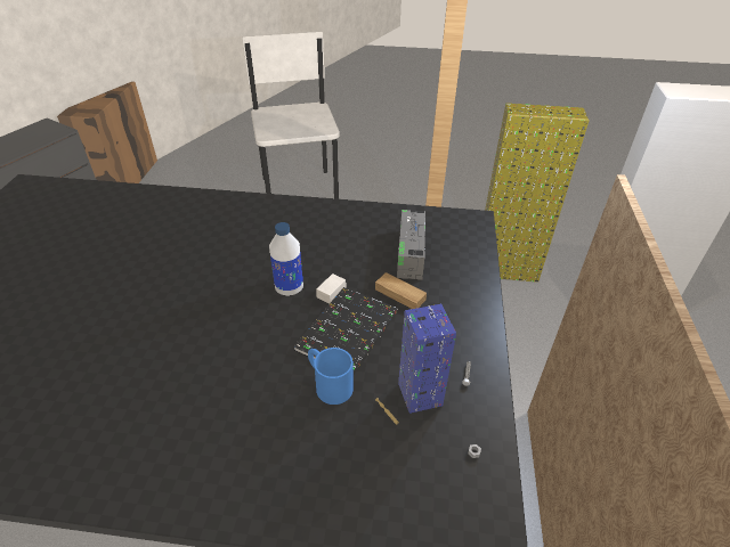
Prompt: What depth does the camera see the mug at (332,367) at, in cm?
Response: 101.4 cm

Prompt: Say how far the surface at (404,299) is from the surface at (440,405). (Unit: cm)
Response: 27.1 cm

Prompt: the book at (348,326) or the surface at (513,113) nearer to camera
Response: the book at (348,326)

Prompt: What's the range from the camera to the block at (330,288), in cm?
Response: 117.5 cm

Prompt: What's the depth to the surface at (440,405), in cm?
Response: 97.8 cm

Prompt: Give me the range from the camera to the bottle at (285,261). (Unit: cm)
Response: 112.9 cm

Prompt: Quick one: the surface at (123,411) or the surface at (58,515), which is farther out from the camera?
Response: the surface at (123,411)

